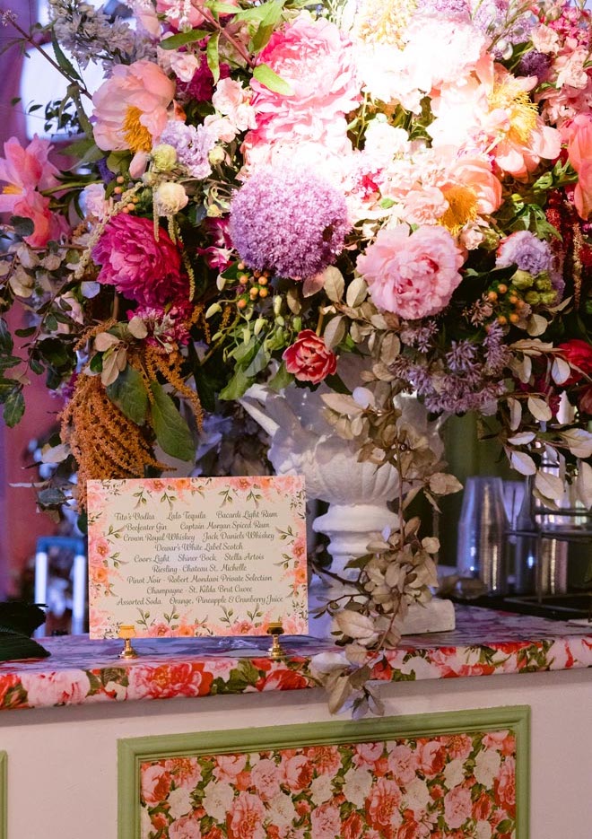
Q: If you measured straight from the white urn vase seen at column 339, row 485 to the bar menu card seen at column 197, row 556 with a ruler, what would you get? Use metres. Return JSON.
A: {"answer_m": 0.26}
Q: How far away from the viewer does the large pink peony bloom seen at column 308, row 83 sit? Use metres. Return JSON.
A: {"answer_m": 2.03}
Q: How far does the green leaf seen at column 170, row 426 lie from the point of view of this shot? Use metres. Return JSON.
A: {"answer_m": 2.08}
Q: What's the camera's distance to the magenta peony seen at column 412, row 270? Use metres. Return JSON.
A: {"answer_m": 1.94}
Q: Please tell me the depth of the bar menu card as seen from the camera. Use metres. Return JSON.
A: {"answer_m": 2.00}
Q: How far from the camera would you say point column 395, row 343 is? Use metres. Return JSON.
A: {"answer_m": 2.02}
